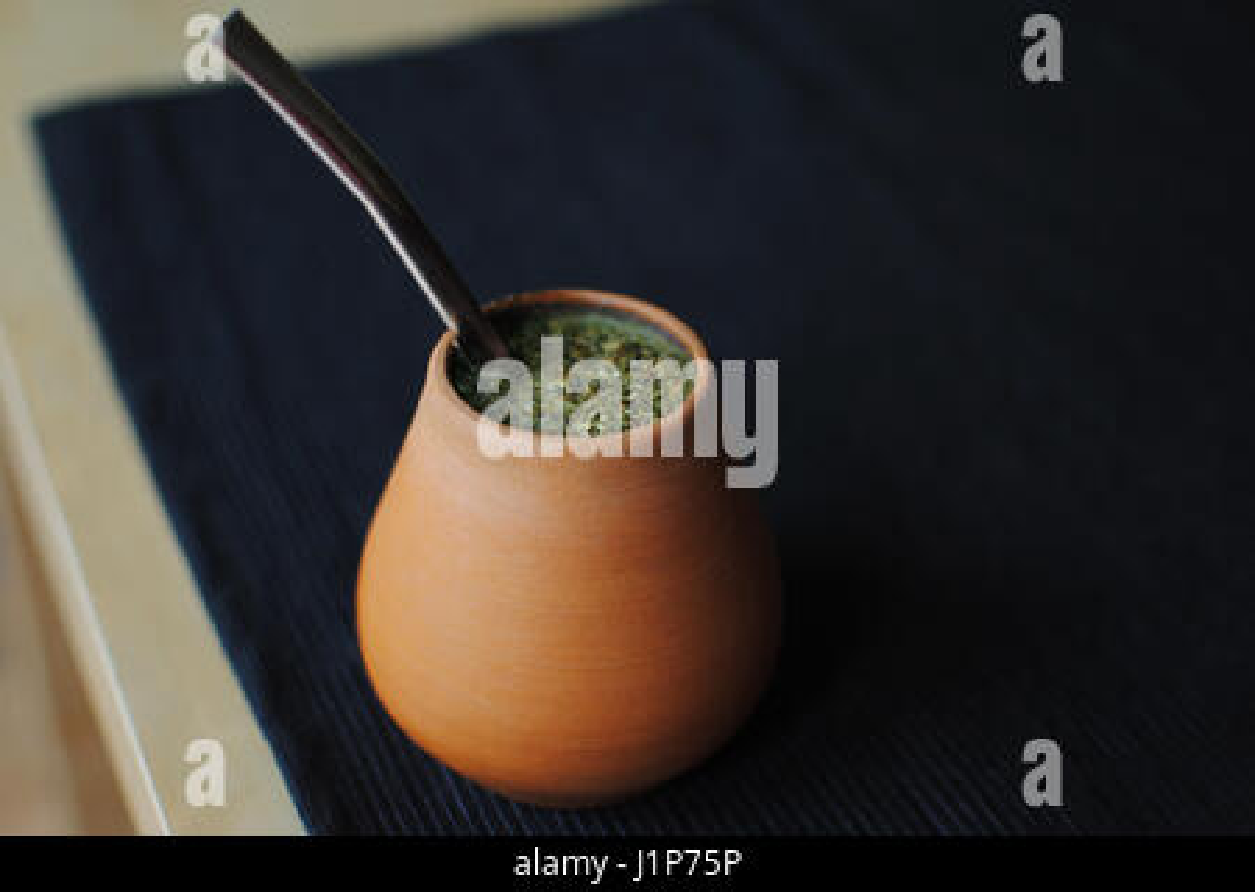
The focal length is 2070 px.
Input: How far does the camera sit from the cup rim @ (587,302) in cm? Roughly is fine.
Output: 43 centimetres
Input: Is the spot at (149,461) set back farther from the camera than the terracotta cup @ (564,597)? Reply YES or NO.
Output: YES
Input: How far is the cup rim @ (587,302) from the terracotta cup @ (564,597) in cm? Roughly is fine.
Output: 7 centimetres
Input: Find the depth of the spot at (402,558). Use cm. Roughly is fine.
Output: 41 centimetres
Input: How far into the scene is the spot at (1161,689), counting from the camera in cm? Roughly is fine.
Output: 46 centimetres
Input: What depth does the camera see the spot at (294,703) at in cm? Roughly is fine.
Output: 46 centimetres
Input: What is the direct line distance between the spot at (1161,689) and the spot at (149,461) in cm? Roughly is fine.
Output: 25 centimetres
